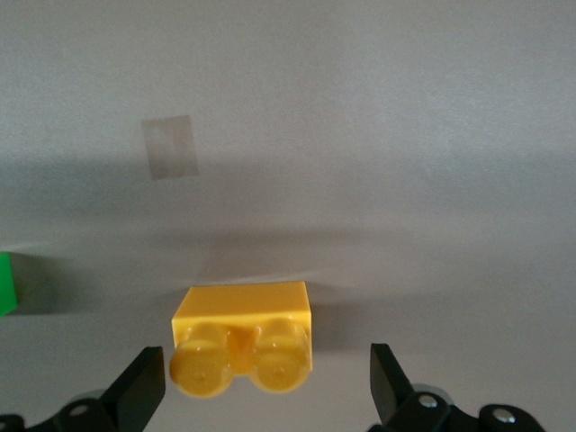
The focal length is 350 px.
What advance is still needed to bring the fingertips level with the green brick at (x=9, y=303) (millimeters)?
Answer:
roughly 15 mm
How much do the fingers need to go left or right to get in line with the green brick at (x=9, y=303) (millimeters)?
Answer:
left 134 mm
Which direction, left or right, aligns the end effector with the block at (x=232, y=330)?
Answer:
left
